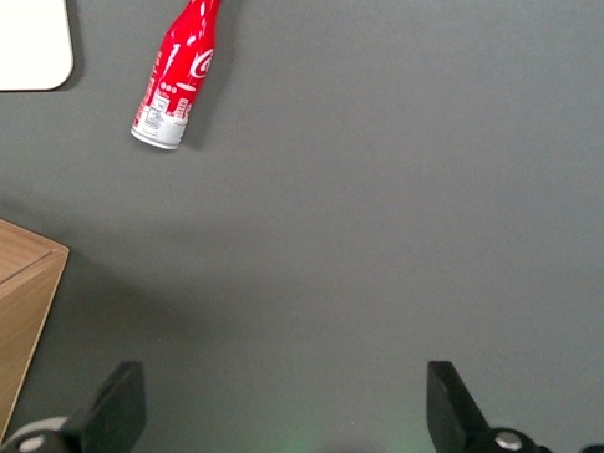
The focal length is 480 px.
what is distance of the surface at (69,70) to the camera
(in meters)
Seen from the camera, the surface at (69,70) lies at a depth of 0.528 meters.
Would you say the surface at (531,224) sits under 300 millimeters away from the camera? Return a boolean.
False
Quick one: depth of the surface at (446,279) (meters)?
From where the picture was taken, the surface at (446,279) is about 0.597 meters away.
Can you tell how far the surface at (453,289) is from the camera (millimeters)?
The depth of the surface at (453,289) is 601 millimeters.
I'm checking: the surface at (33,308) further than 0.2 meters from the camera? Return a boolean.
True
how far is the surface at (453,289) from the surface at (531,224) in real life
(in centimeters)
The surface at (531,224) and the surface at (453,289) are 12.2 centimeters apart.
